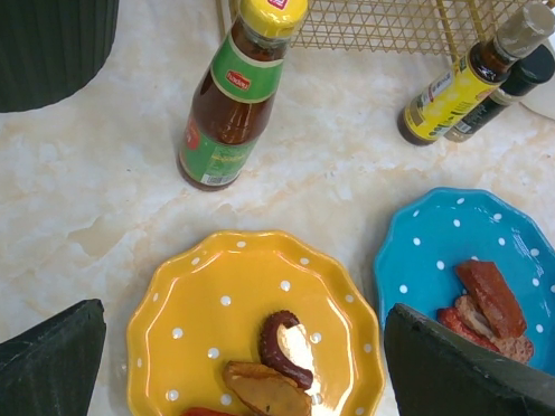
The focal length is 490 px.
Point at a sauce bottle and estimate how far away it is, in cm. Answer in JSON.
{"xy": [233, 98], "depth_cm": 28.4}
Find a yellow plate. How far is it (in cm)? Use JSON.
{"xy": [250, 274], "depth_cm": 38.2}
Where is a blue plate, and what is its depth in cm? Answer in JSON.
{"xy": [460, 225], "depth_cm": 44.2}
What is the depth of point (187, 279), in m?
0.369
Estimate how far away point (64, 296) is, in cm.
35.4
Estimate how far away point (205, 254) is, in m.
0.371
